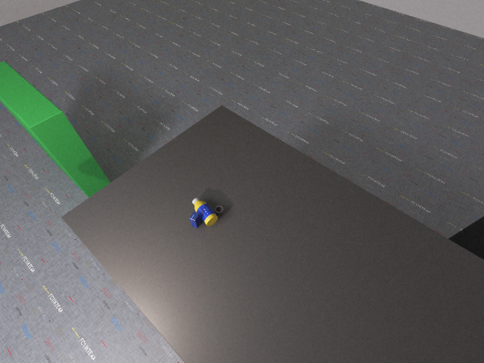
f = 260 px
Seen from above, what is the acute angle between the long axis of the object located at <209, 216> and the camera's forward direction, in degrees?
40
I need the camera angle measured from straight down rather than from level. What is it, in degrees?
36
